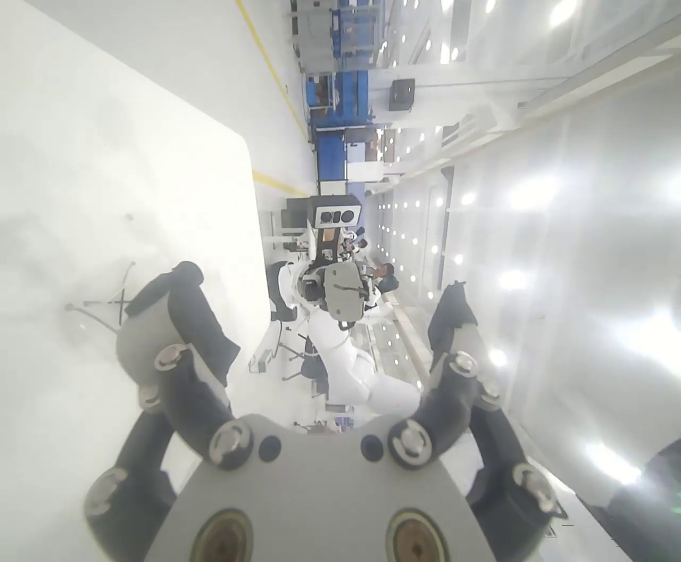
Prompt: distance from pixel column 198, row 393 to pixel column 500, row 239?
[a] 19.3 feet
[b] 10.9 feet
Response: a

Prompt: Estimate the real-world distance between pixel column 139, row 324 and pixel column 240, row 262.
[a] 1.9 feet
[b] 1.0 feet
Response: a

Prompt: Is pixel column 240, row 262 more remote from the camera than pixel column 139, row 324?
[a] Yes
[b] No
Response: a

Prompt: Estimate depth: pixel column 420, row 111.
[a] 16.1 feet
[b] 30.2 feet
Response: a

